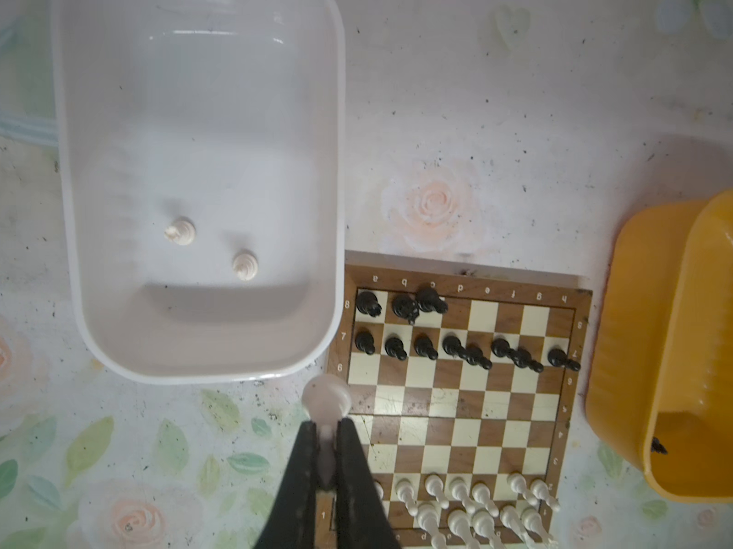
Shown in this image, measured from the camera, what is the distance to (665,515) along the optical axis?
1.299 feet

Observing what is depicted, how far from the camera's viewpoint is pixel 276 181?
0.242 metres

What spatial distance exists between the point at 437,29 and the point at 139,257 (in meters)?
0.300

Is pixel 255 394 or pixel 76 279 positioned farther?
pixel 255 394

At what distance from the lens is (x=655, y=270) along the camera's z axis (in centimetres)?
28.7

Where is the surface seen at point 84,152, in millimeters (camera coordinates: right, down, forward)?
(-171, -70, 165)

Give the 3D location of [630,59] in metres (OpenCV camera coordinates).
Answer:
(0.240, -0.186, 0.313)

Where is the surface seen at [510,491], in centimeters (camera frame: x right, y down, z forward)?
(13.4, 19.3, 32.1)

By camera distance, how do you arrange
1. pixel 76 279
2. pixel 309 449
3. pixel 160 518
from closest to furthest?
pixel 309 449
pixel 76 279
pixel 160 518

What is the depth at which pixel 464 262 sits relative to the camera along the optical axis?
11.65 inches

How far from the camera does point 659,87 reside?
324 mm

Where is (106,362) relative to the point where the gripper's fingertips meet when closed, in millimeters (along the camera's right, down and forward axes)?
(-145, 2, 76)

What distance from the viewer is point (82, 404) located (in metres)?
0.228

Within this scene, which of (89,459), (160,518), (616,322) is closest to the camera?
(89,459)

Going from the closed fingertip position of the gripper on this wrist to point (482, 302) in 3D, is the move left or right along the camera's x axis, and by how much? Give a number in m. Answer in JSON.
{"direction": "right", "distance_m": 0.113}

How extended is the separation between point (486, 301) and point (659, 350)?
0.424ft

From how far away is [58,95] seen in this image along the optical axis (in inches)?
5.82

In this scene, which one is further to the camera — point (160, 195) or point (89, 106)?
point (160, 195)

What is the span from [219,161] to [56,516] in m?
0.310

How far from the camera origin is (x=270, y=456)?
0.898ft

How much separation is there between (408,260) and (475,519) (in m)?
0.237

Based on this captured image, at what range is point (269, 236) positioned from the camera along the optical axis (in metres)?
0.246

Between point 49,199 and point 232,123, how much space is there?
14.9cm

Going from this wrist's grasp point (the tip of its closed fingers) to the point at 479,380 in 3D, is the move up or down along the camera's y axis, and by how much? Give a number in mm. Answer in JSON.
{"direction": "down", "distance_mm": 41}

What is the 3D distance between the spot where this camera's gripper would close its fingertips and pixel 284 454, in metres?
0.218

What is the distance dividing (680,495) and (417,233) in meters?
0.296

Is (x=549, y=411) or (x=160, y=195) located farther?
(x=549, y=411)
